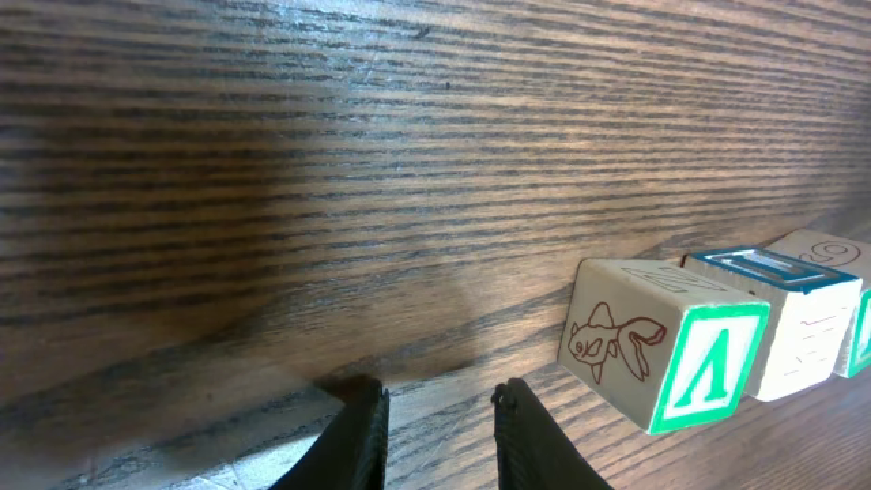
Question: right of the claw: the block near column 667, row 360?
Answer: yes

